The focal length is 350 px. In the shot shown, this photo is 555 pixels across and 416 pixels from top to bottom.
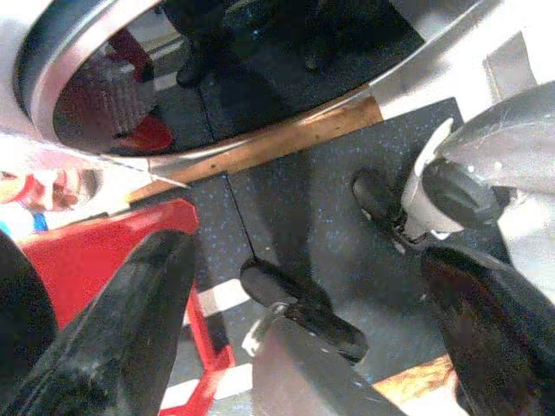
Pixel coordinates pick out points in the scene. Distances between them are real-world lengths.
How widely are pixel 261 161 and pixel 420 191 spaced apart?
0.353 m

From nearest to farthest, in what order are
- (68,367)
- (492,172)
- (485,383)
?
1. (68,367)
2. (485,383)
3. (492,172)

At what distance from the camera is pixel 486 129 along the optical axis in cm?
24.8

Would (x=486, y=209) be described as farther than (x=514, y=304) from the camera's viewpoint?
Yes

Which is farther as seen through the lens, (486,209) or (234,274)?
(234,274)

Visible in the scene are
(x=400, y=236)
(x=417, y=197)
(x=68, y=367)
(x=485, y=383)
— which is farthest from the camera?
(x=400, y=236)

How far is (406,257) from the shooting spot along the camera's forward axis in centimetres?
66.3

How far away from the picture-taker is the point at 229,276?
2.151 feet

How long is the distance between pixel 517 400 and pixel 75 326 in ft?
0.265

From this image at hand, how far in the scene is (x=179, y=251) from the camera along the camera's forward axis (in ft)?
0.277

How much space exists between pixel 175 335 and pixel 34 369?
0.030 meters

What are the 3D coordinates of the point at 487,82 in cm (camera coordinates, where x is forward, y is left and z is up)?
(67.4, -39.9, 24.1)

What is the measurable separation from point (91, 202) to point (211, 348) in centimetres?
33.7

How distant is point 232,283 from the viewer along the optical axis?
2.152 ft

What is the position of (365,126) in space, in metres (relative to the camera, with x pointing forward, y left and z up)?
(0.673, -0.163, 0.155)

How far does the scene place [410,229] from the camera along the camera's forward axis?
566 mm

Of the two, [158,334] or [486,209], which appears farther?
[486,209]

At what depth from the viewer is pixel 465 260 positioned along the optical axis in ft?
0.269

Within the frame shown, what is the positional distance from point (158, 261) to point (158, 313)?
0.011 metres

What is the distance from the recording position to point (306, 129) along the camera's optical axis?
0.666 m

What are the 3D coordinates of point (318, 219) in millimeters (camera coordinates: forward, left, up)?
(665, -72, -22)

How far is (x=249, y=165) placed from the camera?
659 mm

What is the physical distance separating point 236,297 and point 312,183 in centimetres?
25.6
